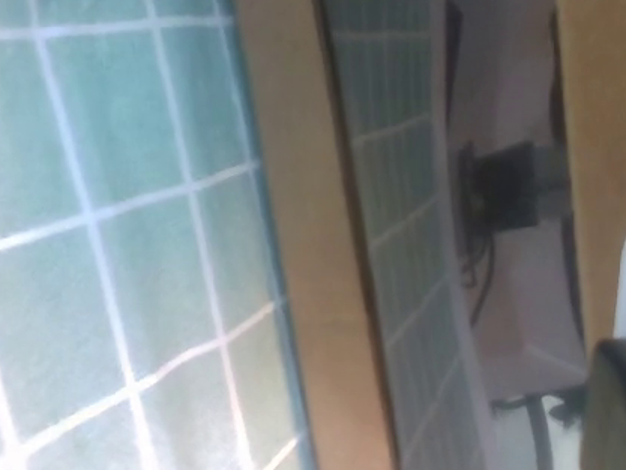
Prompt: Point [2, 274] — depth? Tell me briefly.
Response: About 0.215m.

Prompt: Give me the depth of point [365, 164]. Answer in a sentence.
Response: That's 0.284m.

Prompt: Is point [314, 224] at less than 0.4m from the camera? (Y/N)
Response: Y

